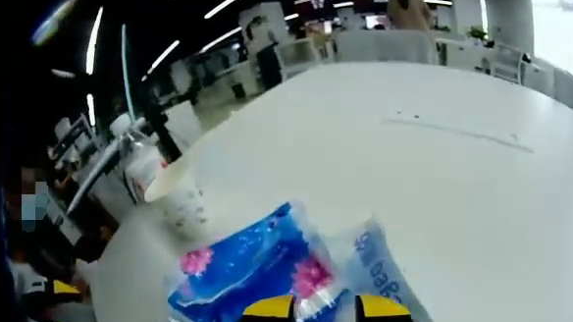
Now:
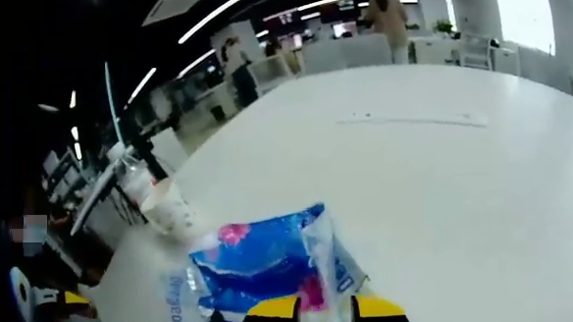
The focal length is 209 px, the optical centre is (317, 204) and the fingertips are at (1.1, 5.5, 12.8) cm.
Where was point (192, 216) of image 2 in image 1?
[207, 210]
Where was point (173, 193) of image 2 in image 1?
[185, 183]
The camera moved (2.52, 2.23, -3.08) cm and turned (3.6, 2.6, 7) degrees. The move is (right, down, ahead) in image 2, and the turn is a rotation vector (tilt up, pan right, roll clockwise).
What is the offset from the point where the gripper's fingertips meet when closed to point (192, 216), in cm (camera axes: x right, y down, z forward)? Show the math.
Same point in image 1: (207, 210)
Lens distortion: noticeable, but triangulation still works here
With the camera's turn undone = (207, 210) rotated by (-3.6, -2.6, -7) degrees = (196, 238)
Parallax in y = 238 - 216 = 22 px
Pixels from centre = 238 - 204 = 34 px
Depth = (focal length * move down - pixels from centre * move ahead) / parallax = (209 * 2.23 - 34 * (-3.08)) / 22 = (466.07 - (-104.72)) / 22 = 570.79 / 22 = 25.9 cm
Right of the camera ≈ -17.8 cm
Down from the camera ≈ 1.7 cm
Offset = (right, down, depth) - fingertips = (-17.8, 1.7, 25.9) - (1.1, 5.5, 12.8) = (-18.9, -3.8, 13.1) cm
If I closed now, would that point be between the fingertips? no
